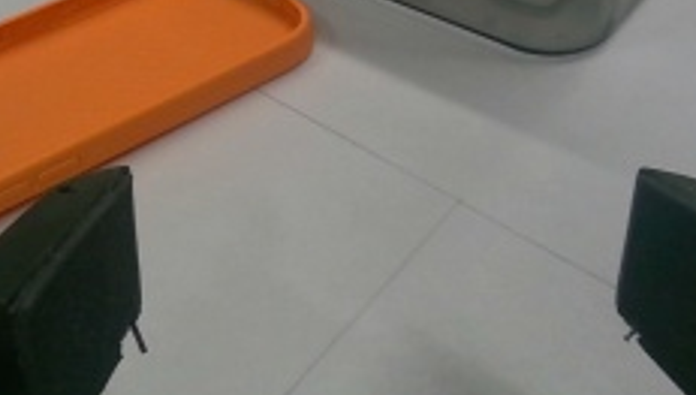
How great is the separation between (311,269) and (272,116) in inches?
2.17

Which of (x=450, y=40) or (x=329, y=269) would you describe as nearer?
(x=329, y=269)

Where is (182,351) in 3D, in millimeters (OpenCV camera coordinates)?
(-38, 35, 150)

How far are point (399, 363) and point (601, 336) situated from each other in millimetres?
43

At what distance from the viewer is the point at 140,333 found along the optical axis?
152 mm

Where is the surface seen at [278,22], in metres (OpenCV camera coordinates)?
(-0.023, -0.059, 0.217)

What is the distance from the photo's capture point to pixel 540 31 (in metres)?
0.191

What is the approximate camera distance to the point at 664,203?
0.287 ft

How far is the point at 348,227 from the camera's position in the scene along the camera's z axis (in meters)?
0.167

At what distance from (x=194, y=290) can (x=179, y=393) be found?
0.026 m

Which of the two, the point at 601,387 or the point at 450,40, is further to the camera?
the point at 450,40

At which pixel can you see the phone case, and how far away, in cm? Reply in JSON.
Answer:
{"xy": [58, 91], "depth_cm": 20.5}

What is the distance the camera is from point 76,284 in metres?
0.074

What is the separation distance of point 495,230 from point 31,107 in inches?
5.78

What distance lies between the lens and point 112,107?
0.199 meters

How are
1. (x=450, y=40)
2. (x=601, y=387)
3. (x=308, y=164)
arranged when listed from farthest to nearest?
1. (x=450, y=40)
2. (x=308, y=164)
3. (x=601, y=387)

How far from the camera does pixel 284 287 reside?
0.158 metres

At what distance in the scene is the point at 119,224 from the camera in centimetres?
8.8
